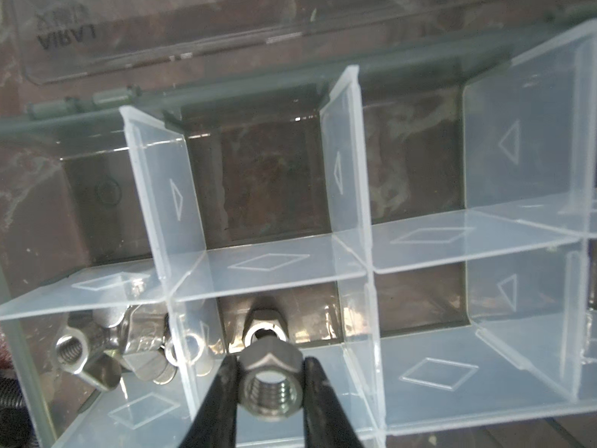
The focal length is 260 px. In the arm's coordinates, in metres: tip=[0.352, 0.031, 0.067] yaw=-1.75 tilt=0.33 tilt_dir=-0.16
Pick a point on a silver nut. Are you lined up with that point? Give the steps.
Silver nut: at (270, 391)
Going straight down, the gripper lands at: (270, 367)
Error right in the image: about 0.000 m
Error up in the image: about -0.002 m
Image right, in the arm's axes = (cos(yaw), sin(yaw)) = (cos(-1.75), sin(-1.75)) = (-0.178, -0.984)
Image up, in the arm's axes = (-sin(yaw), cos(yaw)) = (0.984, -0.178)
Move = error right * image right + error up * image up = 0.000 * (-0.178, -0.984) + (-0.002) * (0.984, -0.178) = (-0.002, 0.000) m
Goal = tip + move = (0.352, 0.031) + (-0.002, 0.000) = (0.350, 0.031) m
Length of the move = sqrt((-0.002)^2 + 0.000^2) = 0.002 m
Lined up (within 0.02 m)? 0.002 < 0.02, so yes
